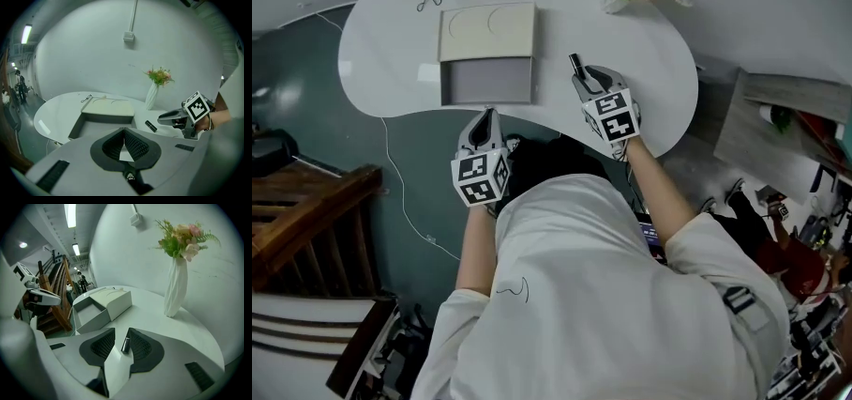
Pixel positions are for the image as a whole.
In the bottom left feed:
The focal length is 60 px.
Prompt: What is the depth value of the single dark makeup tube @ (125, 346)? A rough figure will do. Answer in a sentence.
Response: The single dark makeup tube @ (125, 346) has a depth from the camera of 13 centimeters.

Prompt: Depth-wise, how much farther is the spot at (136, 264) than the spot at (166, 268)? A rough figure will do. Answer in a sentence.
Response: How much farther the spot at (136, 264) is than the spot at (166, 268) from the camera: 18 centimeters.

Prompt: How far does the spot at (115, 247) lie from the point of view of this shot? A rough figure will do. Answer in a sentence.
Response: The distance from the camera to the spot at (115, 247) is 56 centimeters.

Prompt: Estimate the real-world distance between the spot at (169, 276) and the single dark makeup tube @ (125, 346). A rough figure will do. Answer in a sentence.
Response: Between the spot at (169, 276) and the single dark makeup tube @ (125, 346), the distance is 24 centimeters.

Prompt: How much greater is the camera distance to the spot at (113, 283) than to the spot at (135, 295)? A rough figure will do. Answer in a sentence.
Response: The distance from the camera to the spot at (113, 283) minus the distance to the spot at (135, 295) comes out to 63 centimeters.

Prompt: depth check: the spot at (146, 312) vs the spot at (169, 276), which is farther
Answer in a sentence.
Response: Checking the spot at (146, 312) against the spot at (169, 276), the farther from the camera turns out to be the spot at (146, 312).

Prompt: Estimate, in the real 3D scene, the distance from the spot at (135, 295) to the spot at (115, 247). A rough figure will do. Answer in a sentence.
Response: The distance separating the spot at (135, 295) and the spot at (115, 247) is roughly 66 centimeters.

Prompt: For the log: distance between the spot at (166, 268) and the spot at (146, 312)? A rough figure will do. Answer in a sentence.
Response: As the crow flies, the spot at (166, 268) to the spot at (146, 312) is 28 centimeters.

